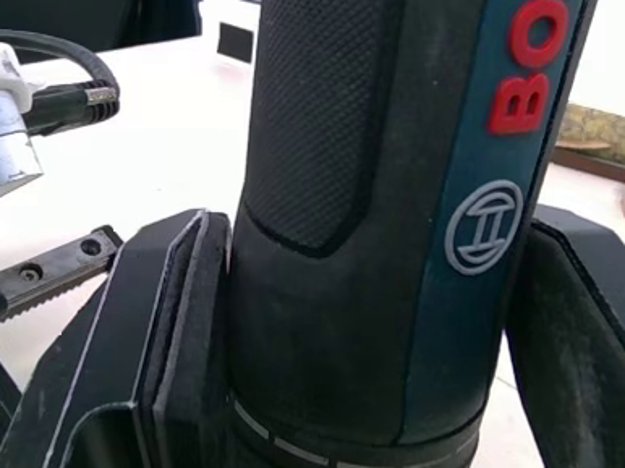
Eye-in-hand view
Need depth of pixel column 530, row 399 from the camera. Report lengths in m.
Around 0.082 m.
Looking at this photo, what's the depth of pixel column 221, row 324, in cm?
Around 7.7 cm.
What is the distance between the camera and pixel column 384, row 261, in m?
Around 0.068 m.
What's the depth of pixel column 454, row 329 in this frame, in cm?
Around 7.5 cm.
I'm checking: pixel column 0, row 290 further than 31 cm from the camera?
No.
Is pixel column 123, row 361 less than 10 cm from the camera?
Yes.
